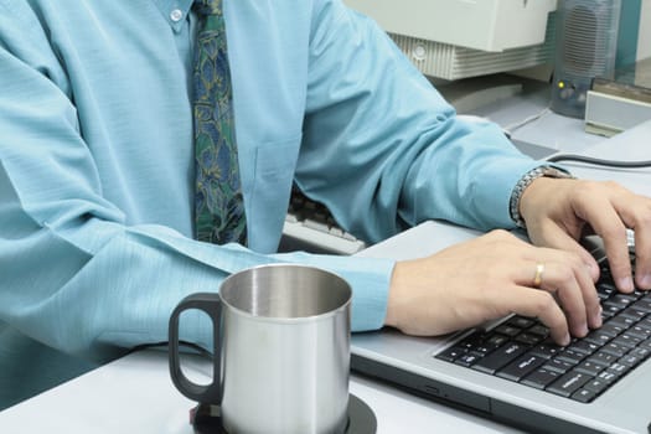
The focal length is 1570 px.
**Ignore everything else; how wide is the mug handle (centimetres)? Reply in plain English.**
Somewhere near 4 centimeters.

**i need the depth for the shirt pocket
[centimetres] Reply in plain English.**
I'd say 168 centimeters.

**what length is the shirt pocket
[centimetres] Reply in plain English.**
I'd put the shirt pocket at 12 centimeters.

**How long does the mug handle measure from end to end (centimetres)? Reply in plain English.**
Looks like 8 centimeters.

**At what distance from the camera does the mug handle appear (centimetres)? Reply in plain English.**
Its depth is about 112 centimeters.

